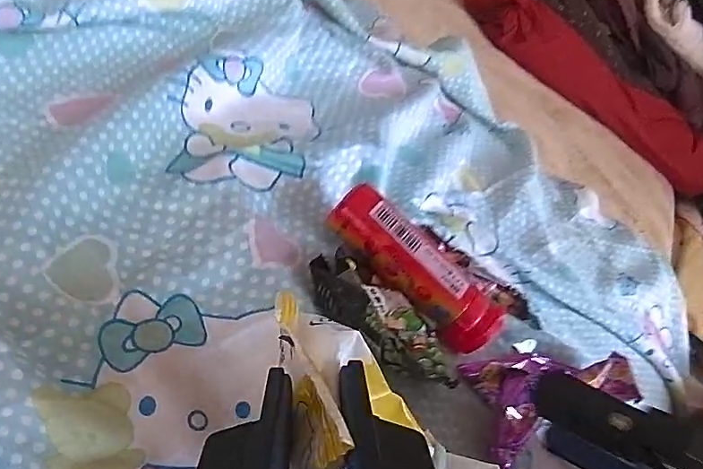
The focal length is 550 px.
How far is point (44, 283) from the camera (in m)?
0.180
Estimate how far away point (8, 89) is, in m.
0.220
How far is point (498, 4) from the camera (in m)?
0.783
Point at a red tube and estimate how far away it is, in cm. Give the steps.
Location: (413, 269)
Endpoints: (343, 195), (492, 339)
Apparent size = sqrt((492 - 343)^2 + (339 - 195)^2) = 207 px
Actual size ≈ 9.6 cm
Depth = focal length * actual size / apparent size = 550 * 9.6 / 207 = 25.5 cm
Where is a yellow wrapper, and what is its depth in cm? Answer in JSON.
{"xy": [323, 403], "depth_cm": 10.0}
